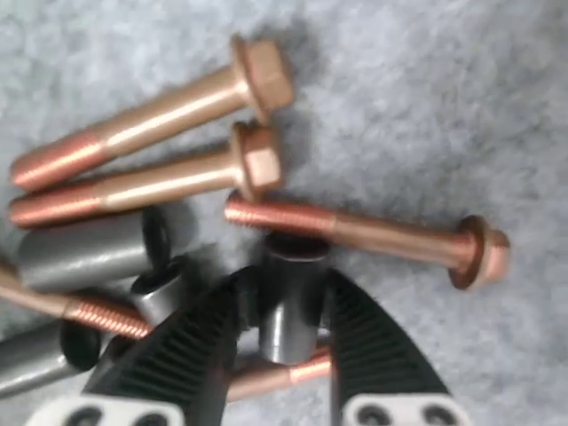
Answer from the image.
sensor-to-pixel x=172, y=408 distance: 3 in.
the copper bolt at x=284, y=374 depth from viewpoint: 5 in.
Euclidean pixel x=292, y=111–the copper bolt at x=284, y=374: 3 in.
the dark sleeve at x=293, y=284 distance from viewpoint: 4 in.
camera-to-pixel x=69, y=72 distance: 4 in.
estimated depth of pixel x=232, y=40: 3 in.
